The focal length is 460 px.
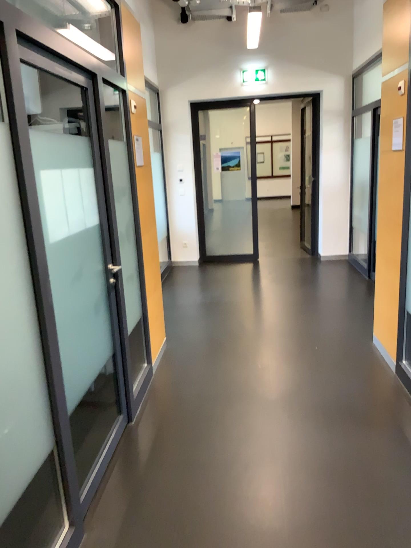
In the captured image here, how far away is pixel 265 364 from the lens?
142 inches

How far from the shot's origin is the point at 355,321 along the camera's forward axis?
4.45 m

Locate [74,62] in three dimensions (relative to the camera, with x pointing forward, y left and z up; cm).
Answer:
(206, 58, 92)

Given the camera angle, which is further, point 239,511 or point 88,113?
point 88,113

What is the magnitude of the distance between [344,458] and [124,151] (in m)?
2.22

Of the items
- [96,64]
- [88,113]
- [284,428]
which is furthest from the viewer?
[284,428]

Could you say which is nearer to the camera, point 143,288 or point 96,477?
point 96,477

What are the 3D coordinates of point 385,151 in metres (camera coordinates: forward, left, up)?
(3.38, -1.33, 0.86)

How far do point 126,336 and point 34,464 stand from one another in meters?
1.25

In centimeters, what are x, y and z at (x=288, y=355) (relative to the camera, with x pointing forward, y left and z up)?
(374, -69, -71)

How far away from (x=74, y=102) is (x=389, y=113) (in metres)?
2.26

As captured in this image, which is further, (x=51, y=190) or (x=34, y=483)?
(x=34, y=483)

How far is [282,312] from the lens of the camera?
15.6ft

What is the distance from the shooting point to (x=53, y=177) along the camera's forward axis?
77.7 inches

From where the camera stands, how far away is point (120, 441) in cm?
266

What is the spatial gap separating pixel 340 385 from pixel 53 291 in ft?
7.13

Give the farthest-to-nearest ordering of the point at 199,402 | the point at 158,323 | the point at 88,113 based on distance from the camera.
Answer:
the point at 158,323 → the point at 199,402 → the point at 88,113

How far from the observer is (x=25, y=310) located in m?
1.63

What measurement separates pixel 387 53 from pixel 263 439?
270cm

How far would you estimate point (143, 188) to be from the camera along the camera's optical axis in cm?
347

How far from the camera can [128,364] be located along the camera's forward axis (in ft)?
10.00

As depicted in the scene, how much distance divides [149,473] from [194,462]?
0.80 feet

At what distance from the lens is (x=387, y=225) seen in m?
3.45
